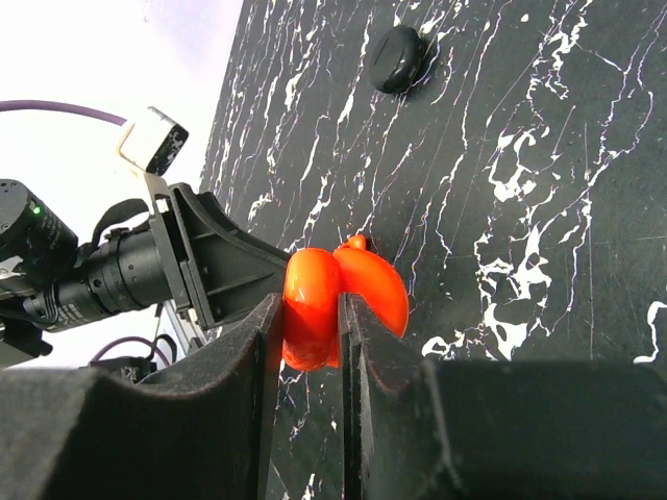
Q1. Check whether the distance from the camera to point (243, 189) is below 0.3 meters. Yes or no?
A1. no

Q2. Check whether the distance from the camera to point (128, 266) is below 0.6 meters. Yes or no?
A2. yes

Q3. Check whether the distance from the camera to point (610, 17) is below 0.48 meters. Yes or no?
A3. yes

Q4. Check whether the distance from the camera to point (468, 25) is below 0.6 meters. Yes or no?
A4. yes

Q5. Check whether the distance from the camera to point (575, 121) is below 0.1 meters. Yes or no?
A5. no

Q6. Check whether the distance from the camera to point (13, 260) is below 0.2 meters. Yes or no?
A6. no

